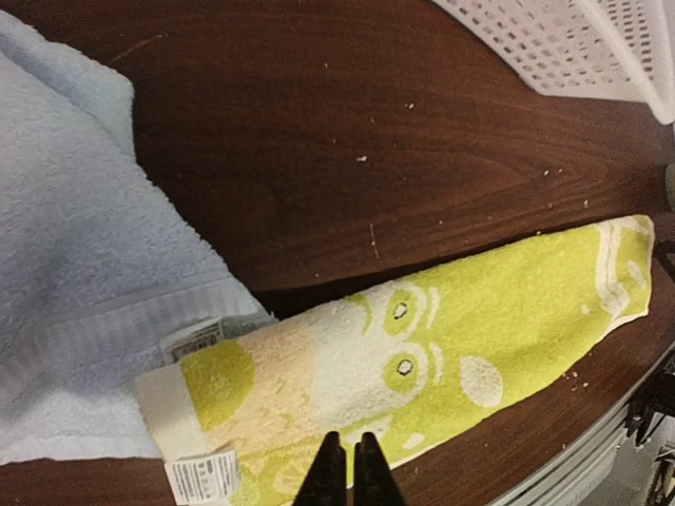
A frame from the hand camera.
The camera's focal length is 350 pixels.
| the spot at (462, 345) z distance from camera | 208 mm |
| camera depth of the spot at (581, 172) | 263 mm |
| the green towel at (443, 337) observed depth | 201 mm |
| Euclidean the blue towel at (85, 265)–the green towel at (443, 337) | 185 mm |
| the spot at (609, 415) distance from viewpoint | 325 mm |
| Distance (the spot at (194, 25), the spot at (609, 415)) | 535 mm |
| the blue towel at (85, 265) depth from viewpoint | 107 mm |
